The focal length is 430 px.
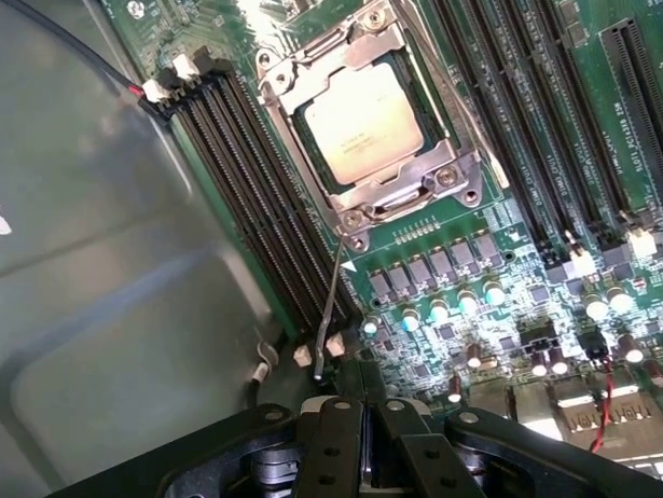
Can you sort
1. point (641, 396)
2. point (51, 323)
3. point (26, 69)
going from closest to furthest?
1. point (51, 323)
2. point (26, 69)
3. point (641, 396)

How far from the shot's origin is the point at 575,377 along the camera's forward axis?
0.195 meters

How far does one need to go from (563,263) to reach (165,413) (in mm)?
168

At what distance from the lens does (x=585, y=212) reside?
0.172 meters

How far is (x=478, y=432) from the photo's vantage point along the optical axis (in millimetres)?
96

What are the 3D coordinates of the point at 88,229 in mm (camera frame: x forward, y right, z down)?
(158, -91, -8)

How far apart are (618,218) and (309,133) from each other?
132mm

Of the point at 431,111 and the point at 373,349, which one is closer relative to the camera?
the point at 431,111

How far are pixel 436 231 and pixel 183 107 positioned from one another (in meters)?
0.135

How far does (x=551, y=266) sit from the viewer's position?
6.69 inches

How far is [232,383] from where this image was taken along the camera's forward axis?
197mm

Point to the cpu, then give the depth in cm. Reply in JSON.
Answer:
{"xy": [362, 122], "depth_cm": 18.2}

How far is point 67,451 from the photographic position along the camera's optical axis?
0.122 metres

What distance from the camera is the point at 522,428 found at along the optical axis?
0.097 m

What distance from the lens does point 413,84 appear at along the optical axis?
0.574 feet

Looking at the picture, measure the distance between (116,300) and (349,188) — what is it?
0.353 feet

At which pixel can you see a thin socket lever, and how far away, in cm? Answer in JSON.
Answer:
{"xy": [330, 301], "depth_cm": 21.5}

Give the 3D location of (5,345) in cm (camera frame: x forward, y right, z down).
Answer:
(11.9, -9.4, 2.8)
